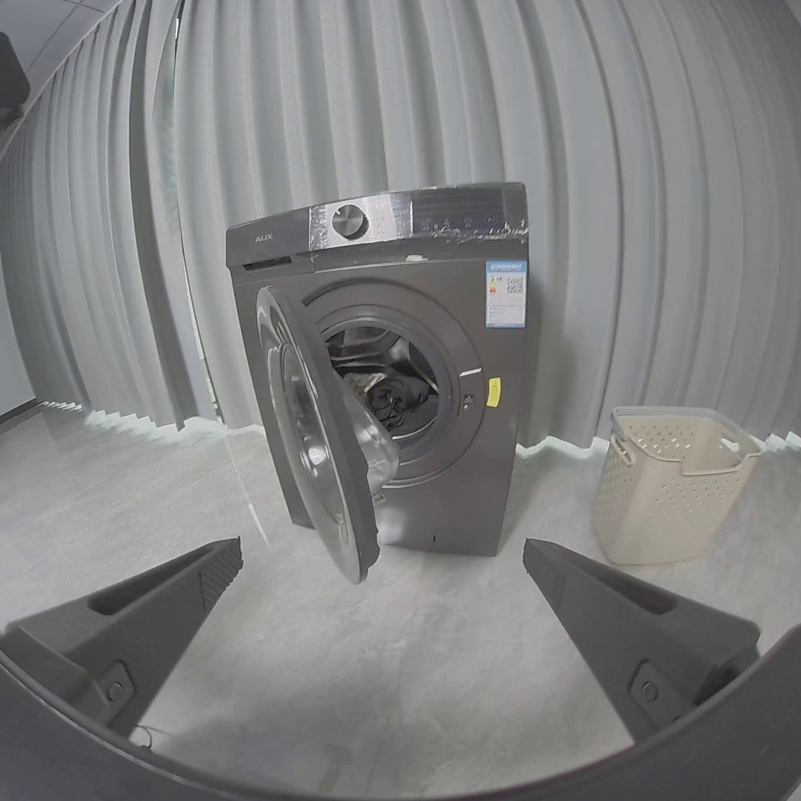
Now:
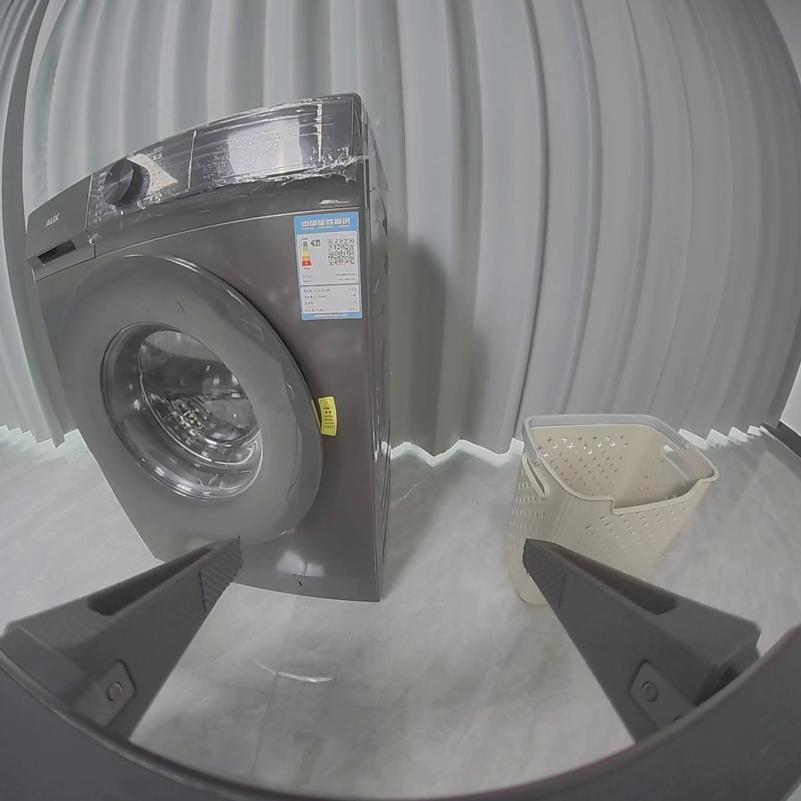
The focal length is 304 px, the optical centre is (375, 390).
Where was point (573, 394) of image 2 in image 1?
[647, 395]
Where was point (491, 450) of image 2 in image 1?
[576, 445]
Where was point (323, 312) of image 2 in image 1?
[500, 322]
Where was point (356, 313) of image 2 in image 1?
[521, 324]
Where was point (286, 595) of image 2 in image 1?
[416, 552]
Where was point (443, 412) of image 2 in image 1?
[537, 407]
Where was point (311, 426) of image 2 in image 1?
[480, 400]
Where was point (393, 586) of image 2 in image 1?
[504, 547]
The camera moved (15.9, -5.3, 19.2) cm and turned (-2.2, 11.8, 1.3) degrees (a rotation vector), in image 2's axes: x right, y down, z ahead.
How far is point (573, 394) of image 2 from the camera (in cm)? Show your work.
Match in image 1: (647, 395)
Lens distortion: too large to triangulate
Depth ≈ 91.9 cm
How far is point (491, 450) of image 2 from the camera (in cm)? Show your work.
Match in image 1: (576, 445)
Lens distortion: too large to triangulate
Depth ≈ 104.6 cm
